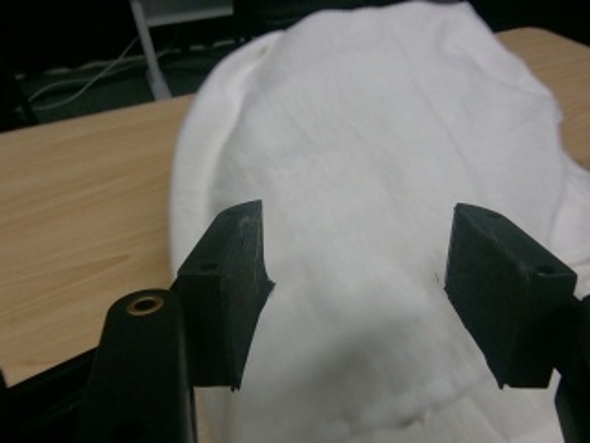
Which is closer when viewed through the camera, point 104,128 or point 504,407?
point 504,407

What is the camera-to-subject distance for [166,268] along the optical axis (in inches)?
9.78

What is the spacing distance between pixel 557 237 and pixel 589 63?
1.086 feet

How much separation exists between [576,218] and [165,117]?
34.4 centimetres

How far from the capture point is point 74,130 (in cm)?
37.1

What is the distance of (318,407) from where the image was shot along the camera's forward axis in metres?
0.175

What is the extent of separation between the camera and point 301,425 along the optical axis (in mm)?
172

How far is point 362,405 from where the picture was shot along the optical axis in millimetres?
173

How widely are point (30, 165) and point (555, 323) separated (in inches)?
14.92

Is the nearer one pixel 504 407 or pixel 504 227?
pixel 504 227

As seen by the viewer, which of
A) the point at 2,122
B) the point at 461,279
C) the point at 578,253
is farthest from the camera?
the point at 2,122

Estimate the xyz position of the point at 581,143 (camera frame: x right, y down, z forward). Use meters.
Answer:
(0.245, -0.067, 0.325)

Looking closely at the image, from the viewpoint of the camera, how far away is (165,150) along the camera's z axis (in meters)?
0.342

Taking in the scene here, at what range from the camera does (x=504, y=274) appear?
0.252 ft

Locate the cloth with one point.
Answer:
(373,167)

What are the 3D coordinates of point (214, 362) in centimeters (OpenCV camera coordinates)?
(-1.5, 2.7, 7.7)

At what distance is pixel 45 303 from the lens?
0.236m

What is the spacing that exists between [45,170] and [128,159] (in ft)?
0.208
